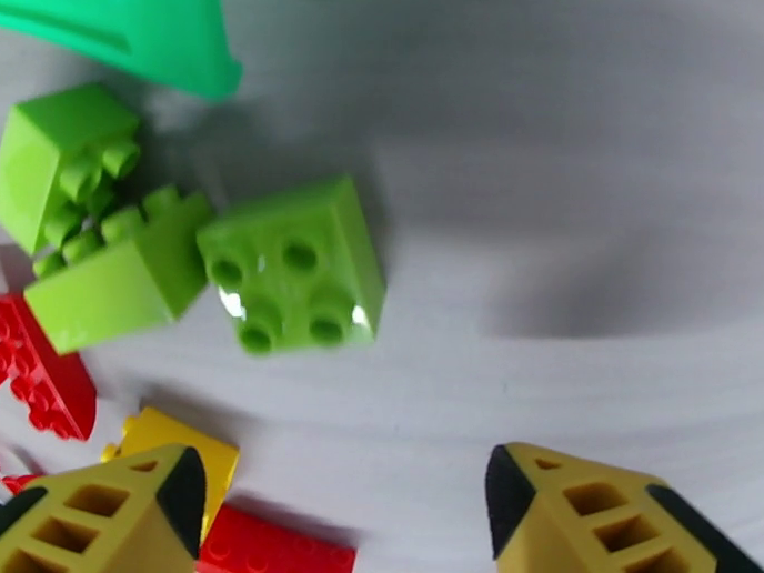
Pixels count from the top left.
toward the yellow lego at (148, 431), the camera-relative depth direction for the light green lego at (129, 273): farther
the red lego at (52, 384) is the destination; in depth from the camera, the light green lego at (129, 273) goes farther
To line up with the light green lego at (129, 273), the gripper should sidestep left.
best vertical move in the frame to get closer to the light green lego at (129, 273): up
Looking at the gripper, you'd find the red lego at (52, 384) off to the left in this shot.
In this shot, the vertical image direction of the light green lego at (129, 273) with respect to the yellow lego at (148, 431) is up.
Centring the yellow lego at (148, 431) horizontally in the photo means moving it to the right.
